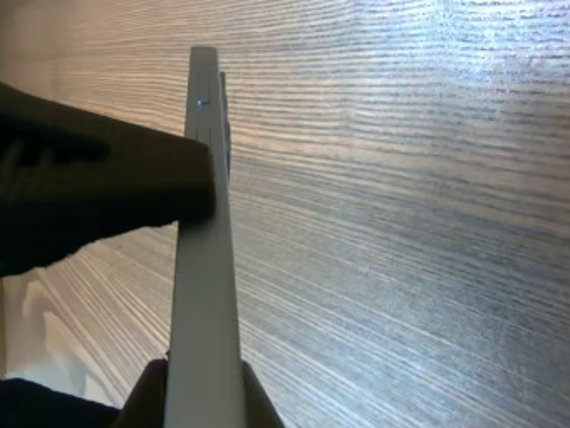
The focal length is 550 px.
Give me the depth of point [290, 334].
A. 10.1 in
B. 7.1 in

A. 10.1 in

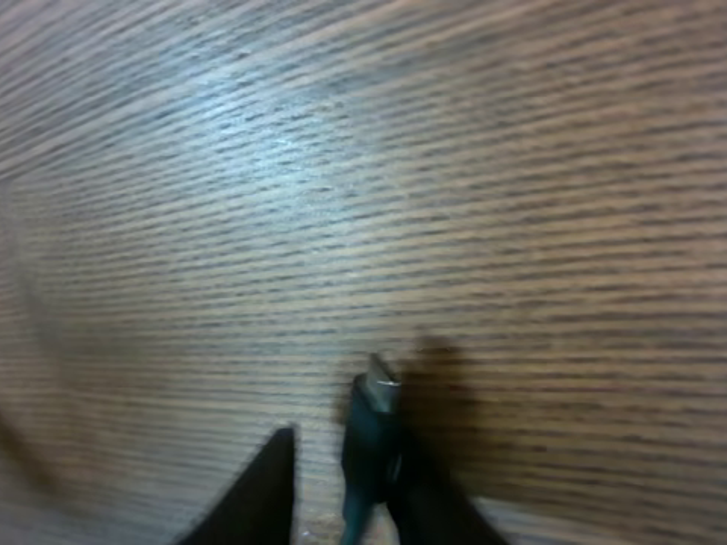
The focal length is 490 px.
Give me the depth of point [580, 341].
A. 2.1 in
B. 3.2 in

B. 3.2 in

